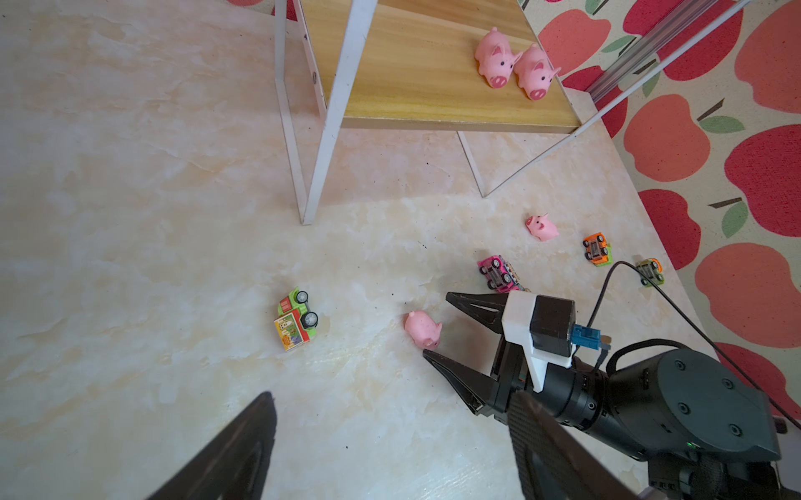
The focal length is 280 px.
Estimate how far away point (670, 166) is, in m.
0.64
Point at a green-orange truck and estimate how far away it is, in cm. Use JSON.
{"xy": [296, 319], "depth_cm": 26.4}
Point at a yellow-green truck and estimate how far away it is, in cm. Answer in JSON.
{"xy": [650, 270], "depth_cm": 52.2}
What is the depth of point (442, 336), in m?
0.34
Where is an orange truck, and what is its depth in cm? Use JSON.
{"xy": [597, 249], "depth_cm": 48.7}
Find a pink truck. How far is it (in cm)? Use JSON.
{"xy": [499, 272], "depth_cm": 37.9}
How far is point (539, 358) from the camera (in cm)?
21.2
